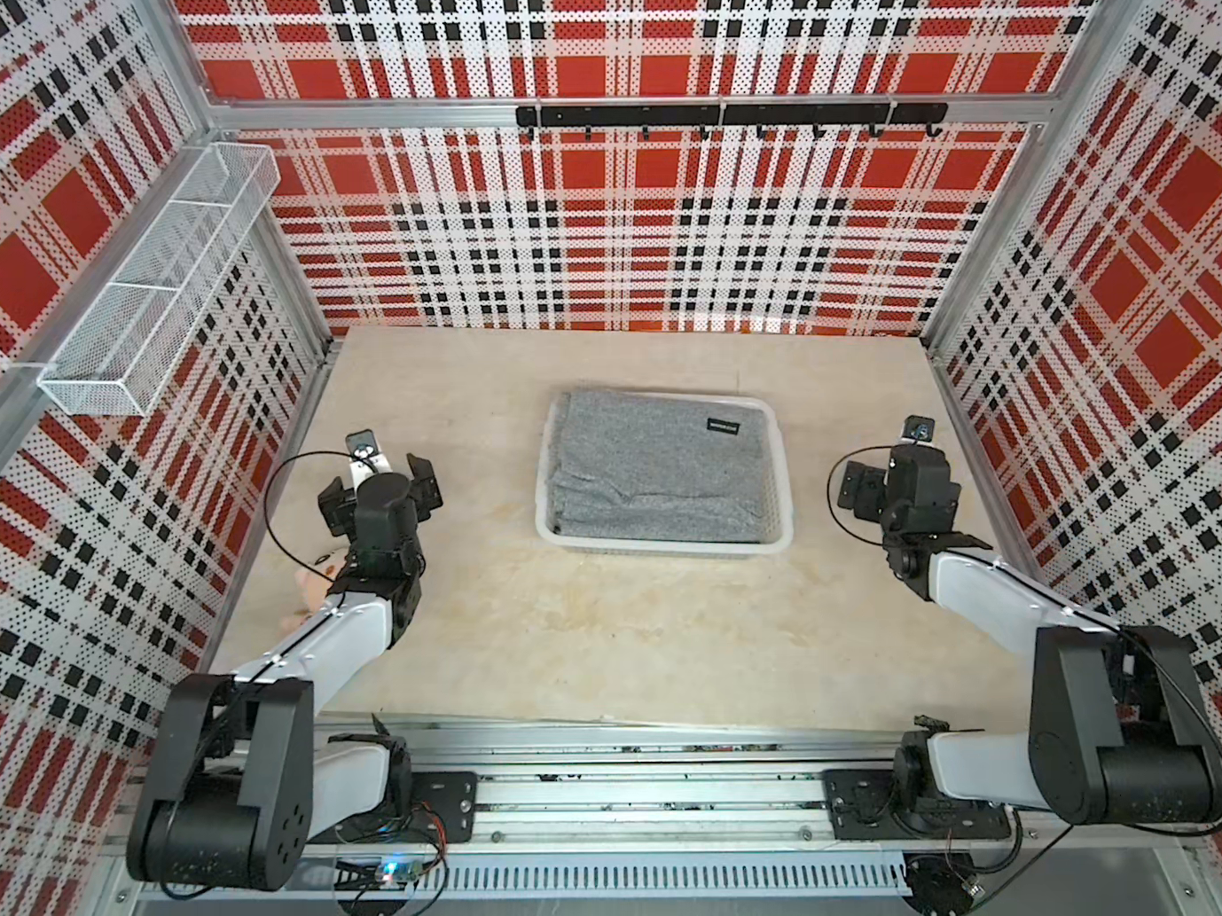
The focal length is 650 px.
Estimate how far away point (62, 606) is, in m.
0.680
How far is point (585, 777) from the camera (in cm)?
78.3
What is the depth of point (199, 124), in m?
0.904
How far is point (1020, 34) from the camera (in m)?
0.860
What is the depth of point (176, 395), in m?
0.866
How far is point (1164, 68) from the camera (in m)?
0.772
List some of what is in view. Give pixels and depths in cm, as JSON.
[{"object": "black hook rail", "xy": [586, 118], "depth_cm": 90.6}, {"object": "white wire mesh shelf", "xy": [121, 356], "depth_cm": 70.1}]
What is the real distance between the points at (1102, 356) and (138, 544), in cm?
125.8
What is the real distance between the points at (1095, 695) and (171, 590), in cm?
99.1
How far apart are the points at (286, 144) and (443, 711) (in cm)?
83.5
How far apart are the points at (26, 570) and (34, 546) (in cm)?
2.3
